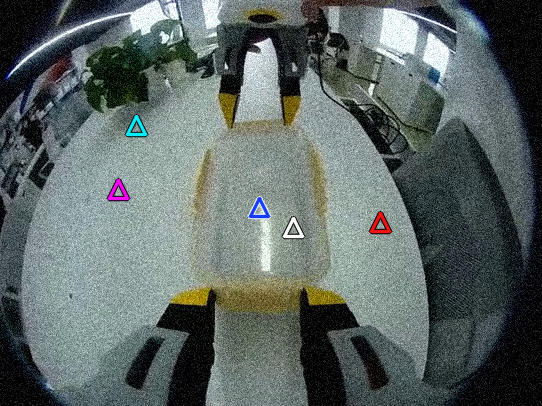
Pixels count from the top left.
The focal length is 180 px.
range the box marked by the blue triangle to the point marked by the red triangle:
0.170 m
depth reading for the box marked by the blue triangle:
0.202 m
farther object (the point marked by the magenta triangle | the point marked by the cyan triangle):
the point marked by the cyan triangle
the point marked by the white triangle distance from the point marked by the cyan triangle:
0.489 m
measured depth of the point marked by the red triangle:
0.214 m
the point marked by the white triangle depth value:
0.194 m
